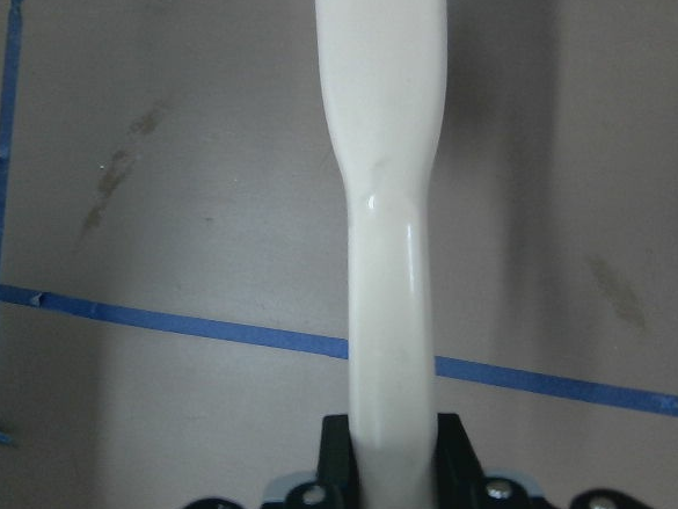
Would you say the surface at (x=45, y=211) lies more than 0.2 m from where the camera is? yes
Report the depth value at the surface at (x=609, y=53). The z-distance from the camera to the surface at (x=609, y=53) is 0.224 m.
I'd like the distance from the camera to the surface at (x=595, y=499). By my estimate, the surface at (x=595, y=499) is 0.105 m from the camera.
I'm trying to tell which is farther from the camera, the surface at (x=561, y=318) or the surface at (x=150, y=475). In terms of distance to the camera, between the surface at (x=561, y=318) and the surface at (x=150, y=475) the larger belongs to the surface at (x=150, y=475).
Q: distance between the surface at (x=561, y=318) and the surface at (x=195, y=379)? From the surface at (x=561, y=318) to the surface at (x=195, y=379) it is 0.177 m.
I'd like the distance from the camera to the surface at (x=598, y=341). The surface at (x=598, y=341) is at a depth of 0.234 m.
